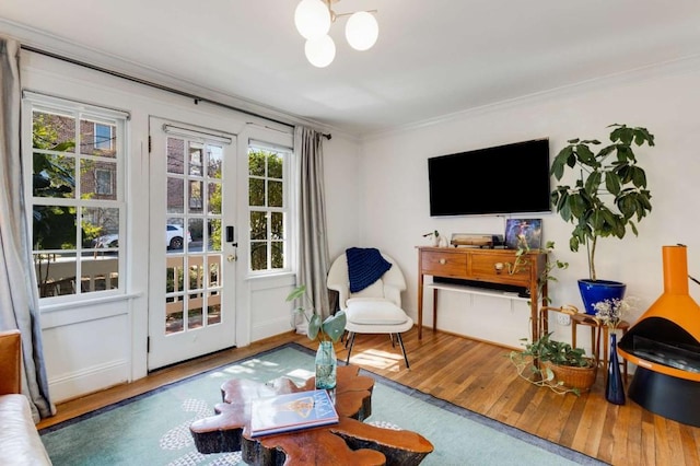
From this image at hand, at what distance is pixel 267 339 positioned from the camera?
11.1ft

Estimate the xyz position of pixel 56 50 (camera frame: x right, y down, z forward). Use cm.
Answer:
(-190, -118, 213)

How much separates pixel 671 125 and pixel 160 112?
3.89 m

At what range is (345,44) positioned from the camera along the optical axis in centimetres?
218

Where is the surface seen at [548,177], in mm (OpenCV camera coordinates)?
(1746, -486, 2900)

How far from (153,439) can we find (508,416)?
6.74 ft

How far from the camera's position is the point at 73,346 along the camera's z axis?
224cm

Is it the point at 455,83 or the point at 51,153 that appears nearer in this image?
the point at 51,153

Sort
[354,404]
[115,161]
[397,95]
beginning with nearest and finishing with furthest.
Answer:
[354,404], [115,161], [397,95]

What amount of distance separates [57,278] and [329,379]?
204 centimetres

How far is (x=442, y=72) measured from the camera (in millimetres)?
2566

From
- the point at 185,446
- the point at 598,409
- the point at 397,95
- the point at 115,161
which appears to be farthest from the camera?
the point at 397,95

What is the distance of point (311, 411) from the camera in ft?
4.26

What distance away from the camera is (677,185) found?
2410 mm

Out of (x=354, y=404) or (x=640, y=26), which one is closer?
(x=354, y=404)

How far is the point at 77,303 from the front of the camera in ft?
7.34

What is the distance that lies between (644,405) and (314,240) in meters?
2.92

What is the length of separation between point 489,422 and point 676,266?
1577 mm

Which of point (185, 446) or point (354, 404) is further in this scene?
point (185, 446)

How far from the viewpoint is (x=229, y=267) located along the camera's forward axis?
3088 millimetres

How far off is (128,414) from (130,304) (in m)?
0.79

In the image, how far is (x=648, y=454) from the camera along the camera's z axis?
168cm

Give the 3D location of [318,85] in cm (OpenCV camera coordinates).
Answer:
(-27, -126, 282)
